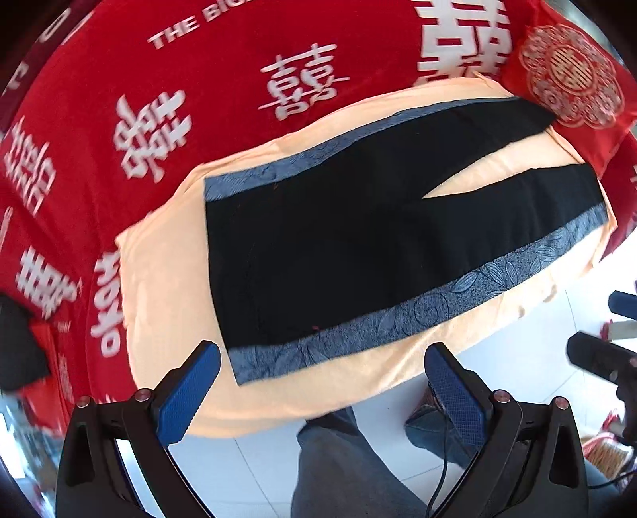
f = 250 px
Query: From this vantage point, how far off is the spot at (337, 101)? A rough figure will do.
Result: 43 cm
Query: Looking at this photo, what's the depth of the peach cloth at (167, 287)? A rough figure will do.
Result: 41 cm
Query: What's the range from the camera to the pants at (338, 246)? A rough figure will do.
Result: 36 cm
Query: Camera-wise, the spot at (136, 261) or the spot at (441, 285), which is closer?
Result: The spot at (441, 285)
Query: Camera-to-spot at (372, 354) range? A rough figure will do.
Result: 33 cm
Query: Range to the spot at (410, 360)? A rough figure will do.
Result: 33 cm
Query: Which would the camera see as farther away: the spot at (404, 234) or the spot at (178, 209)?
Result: The spot at (178, 209)
